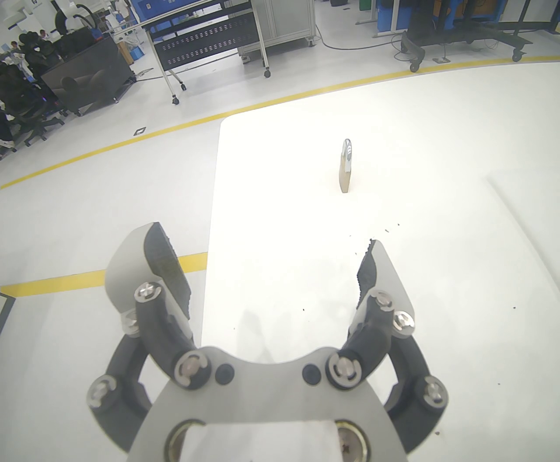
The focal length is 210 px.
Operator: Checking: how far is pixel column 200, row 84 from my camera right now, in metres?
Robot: roughly 2.66 m
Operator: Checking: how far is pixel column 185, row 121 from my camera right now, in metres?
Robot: roughly 2.15 m
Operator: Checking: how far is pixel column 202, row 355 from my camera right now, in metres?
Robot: roughly 0.06 m
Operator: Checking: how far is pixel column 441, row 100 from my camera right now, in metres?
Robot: roughly 0.36 m
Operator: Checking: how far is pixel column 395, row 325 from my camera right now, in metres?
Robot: roughly 0.08 m
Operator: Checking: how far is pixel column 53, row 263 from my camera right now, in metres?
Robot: roughly 1.43 m
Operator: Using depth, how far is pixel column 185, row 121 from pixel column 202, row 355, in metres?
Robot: roughly 2.56 m
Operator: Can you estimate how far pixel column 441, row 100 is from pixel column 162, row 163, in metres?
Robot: roughly 1.95 m
